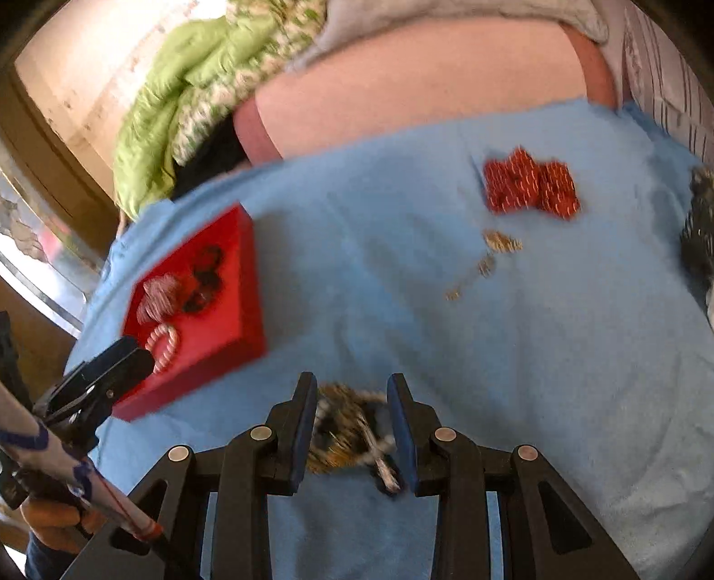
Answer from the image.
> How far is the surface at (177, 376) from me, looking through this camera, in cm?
20.3 cm
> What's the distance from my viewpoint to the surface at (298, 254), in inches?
11.2 in
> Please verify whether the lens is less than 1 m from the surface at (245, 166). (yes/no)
yes
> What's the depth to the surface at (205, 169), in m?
0.569 m
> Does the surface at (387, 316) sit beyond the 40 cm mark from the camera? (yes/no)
no
